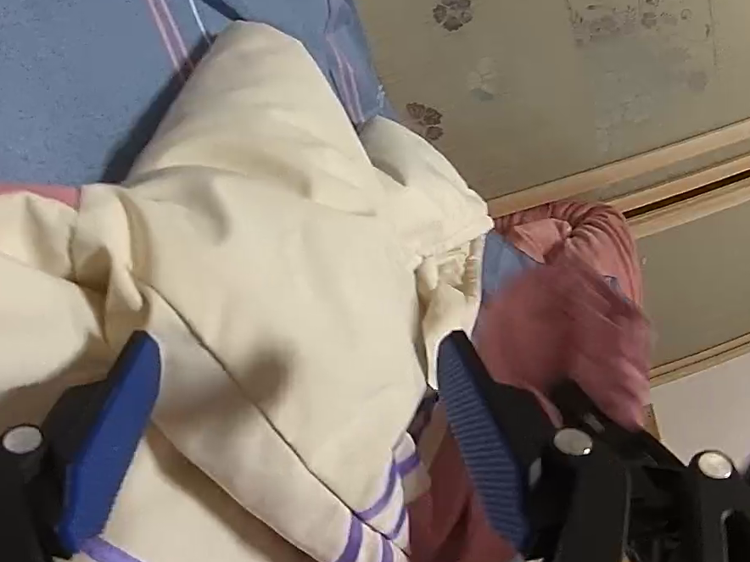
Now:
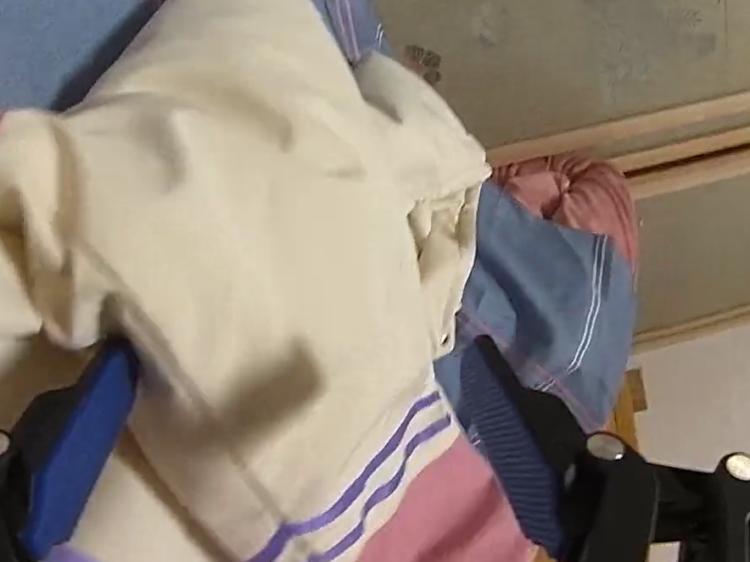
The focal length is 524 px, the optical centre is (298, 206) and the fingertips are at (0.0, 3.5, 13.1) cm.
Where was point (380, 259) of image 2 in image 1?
[393, 303]
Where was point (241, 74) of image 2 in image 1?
[262, 139]
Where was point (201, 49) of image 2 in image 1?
[226, 122]
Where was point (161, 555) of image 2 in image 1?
out of view
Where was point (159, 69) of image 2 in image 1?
[193, 143]
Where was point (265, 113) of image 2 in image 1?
[286, 169]
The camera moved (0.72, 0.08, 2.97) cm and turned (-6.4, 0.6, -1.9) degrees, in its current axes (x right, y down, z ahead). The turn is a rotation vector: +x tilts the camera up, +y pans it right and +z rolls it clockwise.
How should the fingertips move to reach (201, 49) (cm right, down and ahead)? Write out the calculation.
Same point in image 1: (226, 122)
Lens distortion: too large to triangulate
Depth: about 17.1 cm
Right of the camera: about -3.3 cm
Down from the camera: about -5.4 cm
From the fingertips = (right, down, depth) - fingertips = (-3.3, -5.4, 17.1) - (0.0, 3.5, 13.1) = (-3.3, -8.9, 4.0) cm
If I closed now, would that point be between the fingertips? no
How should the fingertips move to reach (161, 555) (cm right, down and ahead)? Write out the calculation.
Same point in image 1: out of view, so can't triangulate
Depth: about 13.7 cm
Right of the camera: about -4.4 cm
Down from the camera: about 11.3 cm
From the fingertips = (right, down, depth) - fingertips = (-4.4, 11.3, 13.7) - (0.0, 3.5, 13.1) = (-4.4, 7.8, 0.6) cm
If I closed now, would that point be between the fingertips? no
